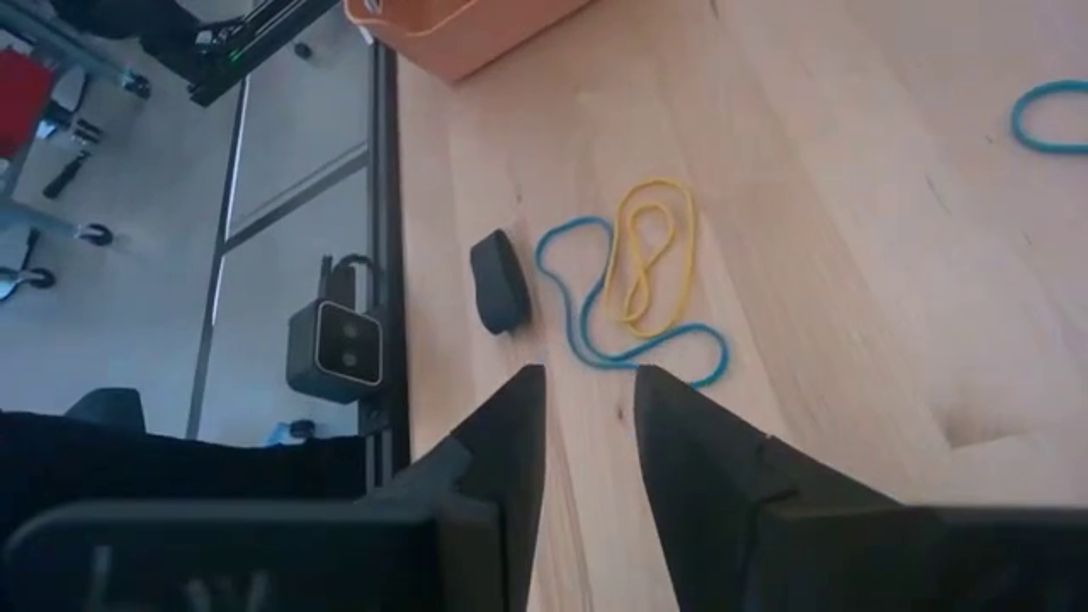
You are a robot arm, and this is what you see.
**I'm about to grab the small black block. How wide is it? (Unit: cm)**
The span of the small black block from edge to edge is 2.7 centimetres.

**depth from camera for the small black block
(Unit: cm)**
Judging by eye, the small black block is 29.1 centimetres from the camera.

